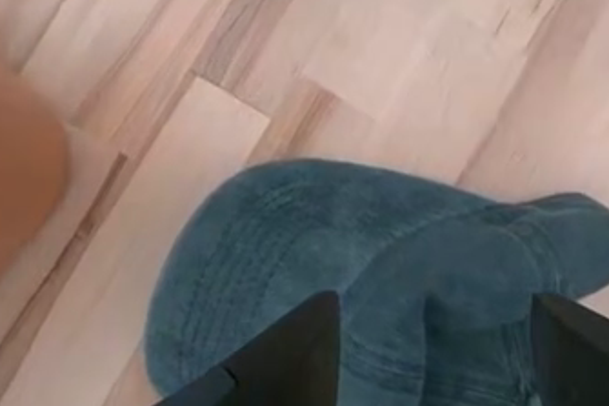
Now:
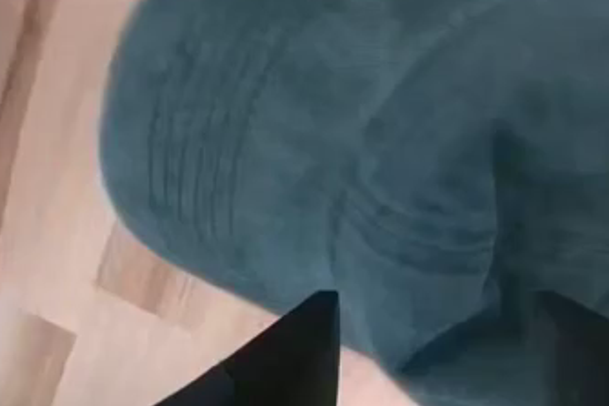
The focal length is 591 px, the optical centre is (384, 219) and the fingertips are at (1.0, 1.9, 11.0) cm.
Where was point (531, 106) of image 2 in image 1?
[446, 284]
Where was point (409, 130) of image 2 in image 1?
[372, 297]
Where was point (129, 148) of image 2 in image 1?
[174, 308]
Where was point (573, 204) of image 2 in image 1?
[471, 358]
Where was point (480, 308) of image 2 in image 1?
out of view
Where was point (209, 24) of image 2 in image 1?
[242, 229]
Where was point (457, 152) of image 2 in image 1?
[403, 310]
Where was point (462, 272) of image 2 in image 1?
[406, 391]
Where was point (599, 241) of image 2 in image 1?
[489, 386]
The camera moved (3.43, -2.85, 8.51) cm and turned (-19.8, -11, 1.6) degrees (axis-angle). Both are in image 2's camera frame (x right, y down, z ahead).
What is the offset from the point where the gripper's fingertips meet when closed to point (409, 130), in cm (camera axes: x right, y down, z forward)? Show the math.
Same point in image 1: (372, 297)
Lens distortion: small
Corrected for the turn = (372, 297) rotated by (19.8, 11, -1.6) degrees = (488, 88)
Shift in x = 488 - 409 = 79 px
Pixels from centre = 488 - 384 = 104 px
Depth = (focal length * move right - pixels from centre * move ahead) / shift = (591 * 3.43 - 104 * 8.51) / 79 = (2027.13 - 885.04) / 79 = 1142.09 / 79 = 14.5 cm
Right of the camera = (x - centre x) * depth / focal length = (409 - 384) * 14.5 / 591 = 0.6 cm
Down from the camera = (y - centre y) * depth / focal length = (130 - 219) * 14.5 / 591 = -2.2 cm
Offset = (right, down, depth) - fingertips = (0.6, -2.2, 14.5) - (1.0, 1.9, 11.0) = (-0.4, -4.1, 3.5) cm
Is that point where the fingertips would close? no
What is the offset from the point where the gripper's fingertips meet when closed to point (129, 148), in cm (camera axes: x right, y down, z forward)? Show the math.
Same point in image 1: (174, 308)
Lens distortion: small
Corrected for the turn = (174, 308) rotated by (19.8, 11, -1.6) degrees = (295, 106)
Shift in x = 295 - 129 = 166 px
Pixels from centre = 295 - 384 = -89 px
Depth = (focal length * move right - pixels from centre * move ahead) / shift = (591 * 3.43 - (-89) * 8.51) / 166 = (2027.13 - (-757.39)) / 166 = 2784.52 / 166 = 16.8 cm
Right of the camera = (x - centre x) * depth / focal length = (129 - 384) * 16.8 / 591 = -7.2 cm
Down from the camera = (y - centre y) * depth / focal length = (148 - 219) * 16.8 / 591 = -2.0 cm
Offset = (right, down, depth) - fingertips = (-7.2, -2.0, 16.8) - (1.0, 1.9, 11.0) = (-8.2, -3.9, 5.8) cm
Is that point where the fingertips would close? no
